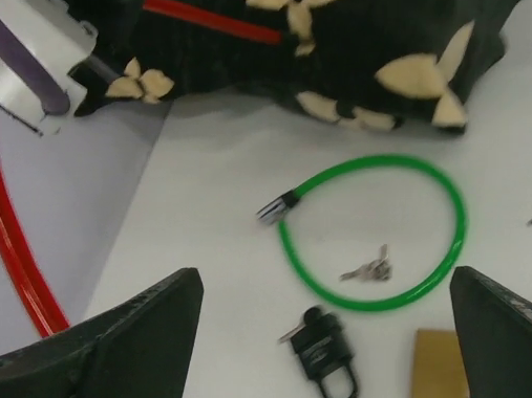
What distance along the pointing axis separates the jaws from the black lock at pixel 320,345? 4.3 in.
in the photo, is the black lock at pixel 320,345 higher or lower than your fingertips Lower.
